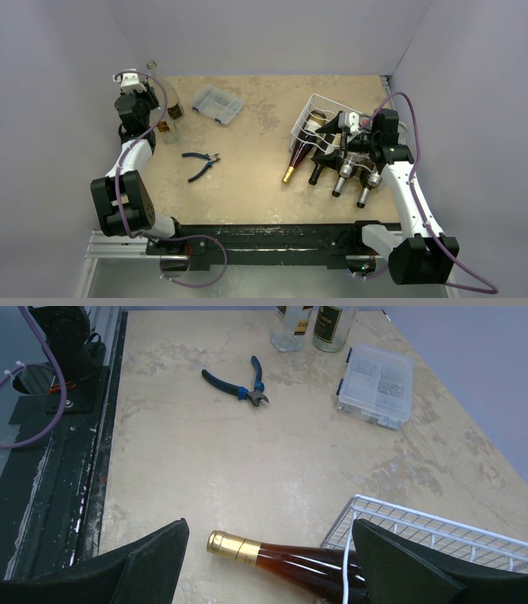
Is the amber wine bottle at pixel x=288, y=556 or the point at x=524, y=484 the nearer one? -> the amber wine bottle at pixel x=288, y=556
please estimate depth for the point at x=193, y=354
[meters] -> ~0.627 m
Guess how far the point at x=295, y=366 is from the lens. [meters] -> ~0.635 m
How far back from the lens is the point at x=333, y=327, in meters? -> ~0.623 m
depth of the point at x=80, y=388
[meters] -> ~0.515 m
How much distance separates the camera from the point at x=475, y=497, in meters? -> ~0.466 m
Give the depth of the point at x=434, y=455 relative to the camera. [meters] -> ~0.514 m
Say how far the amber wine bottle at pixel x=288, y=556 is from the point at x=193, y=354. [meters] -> ~0.486 m
